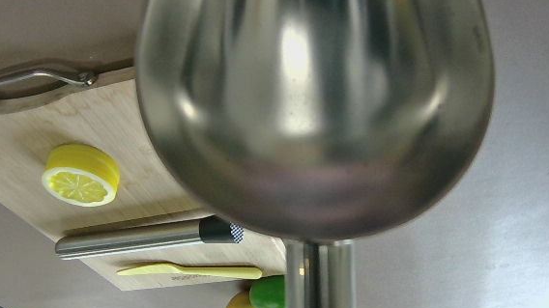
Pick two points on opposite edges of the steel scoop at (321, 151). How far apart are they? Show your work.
Physical size ≈ 9.0 cm
Endpoints: (158, 151), (475, 151)
Size in the image = 475 - 158 = 317 px
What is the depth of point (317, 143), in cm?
11.2
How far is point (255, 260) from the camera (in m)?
0.517
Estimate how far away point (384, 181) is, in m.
0.115
